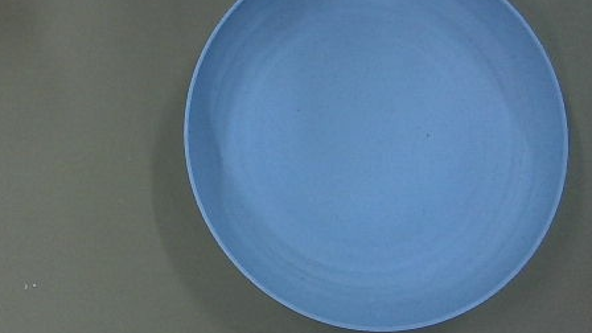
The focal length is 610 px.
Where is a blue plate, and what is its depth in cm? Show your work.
Pixel: (378, 126)
Edges: (185, 138), (566, 138)
Apparent size = 566 - 185 = 381 px
Real size ≈ 22.8 cm
Depth = focal length · real size / apparent size = 610 · 22.8 / 381 = 36.5 cm
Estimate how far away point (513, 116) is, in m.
0.39
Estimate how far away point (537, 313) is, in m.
0.38
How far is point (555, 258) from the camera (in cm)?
38.2
